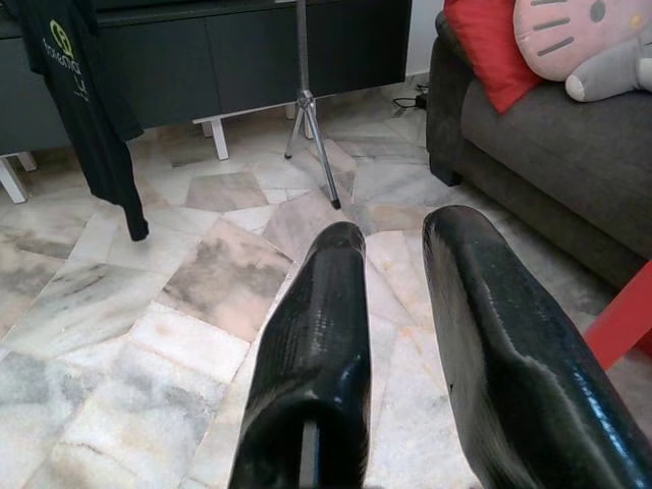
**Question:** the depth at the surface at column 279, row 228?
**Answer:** 4.1ft

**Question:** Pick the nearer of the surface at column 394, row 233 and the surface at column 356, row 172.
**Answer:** The surface at column 394, row 233

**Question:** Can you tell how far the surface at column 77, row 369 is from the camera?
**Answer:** 3.0ft

